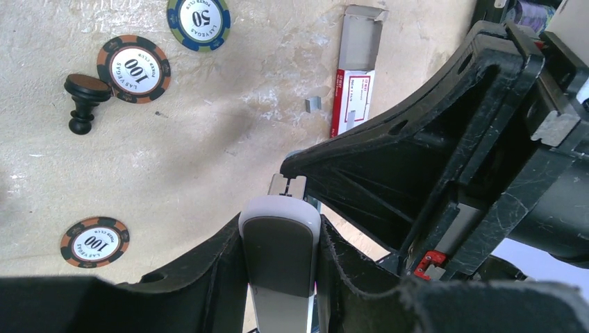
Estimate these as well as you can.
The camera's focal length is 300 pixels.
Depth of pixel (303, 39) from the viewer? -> 23.8 centimeters
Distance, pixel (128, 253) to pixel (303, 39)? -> 21.4 centimeters
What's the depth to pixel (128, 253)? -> 22.3 centimeters
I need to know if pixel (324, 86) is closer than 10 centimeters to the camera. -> no
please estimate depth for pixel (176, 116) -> 20.6 centimeters
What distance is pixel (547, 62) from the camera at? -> 10.3 centimeters
